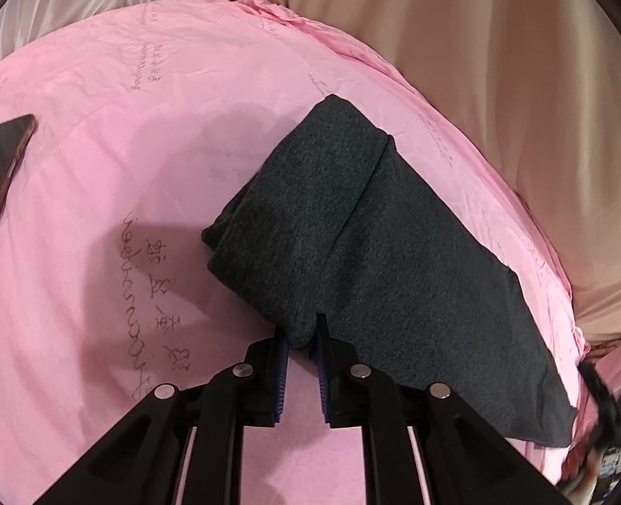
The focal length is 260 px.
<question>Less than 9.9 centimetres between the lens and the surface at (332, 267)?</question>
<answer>no</answer>
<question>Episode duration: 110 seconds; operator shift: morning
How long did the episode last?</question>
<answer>110 seconds</answer>
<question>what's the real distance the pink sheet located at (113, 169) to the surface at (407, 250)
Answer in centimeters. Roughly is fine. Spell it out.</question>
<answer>nineteen centimetres</answer>
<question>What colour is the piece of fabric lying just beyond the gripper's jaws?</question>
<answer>The fabric is dark grey.</answer>
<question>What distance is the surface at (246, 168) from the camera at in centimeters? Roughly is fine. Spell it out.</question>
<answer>sixteen centimetres</answer>
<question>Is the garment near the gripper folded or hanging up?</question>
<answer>Folded</answer>
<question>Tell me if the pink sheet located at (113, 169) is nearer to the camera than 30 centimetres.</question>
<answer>yes</answer>
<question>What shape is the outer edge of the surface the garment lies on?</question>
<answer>Curved, like part of a circle</answer>
